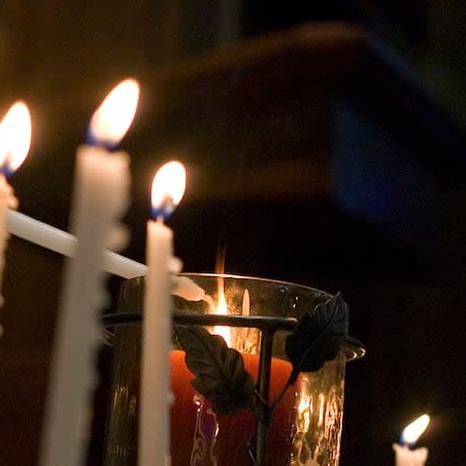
What's the camera's distance to the lit white candle located at (69, 246)?
a: 906 mm
b: 1876 mm
Answer: a
So how far away from us is the black metal leaf ornament located at (217, 370) in this picture?
a: 893 mm
b: 477 mm
c: 255 mm
d: 136 mm
Answer: a
I'd like the distance from the camera to the surface at (318, 386).
a: 529 mm
b: 970 mm
Answer: b
Of the surface at (73, 323) and the surface at (310, 395), which lies nearer to the camera?
a: the surface at (310, 395)
b: the surface at (73, 323)
Answer: b
How far is the surface at (104, 199) from where the picture was taken?
a: 862 mm
b: 608 mm
Answer: b
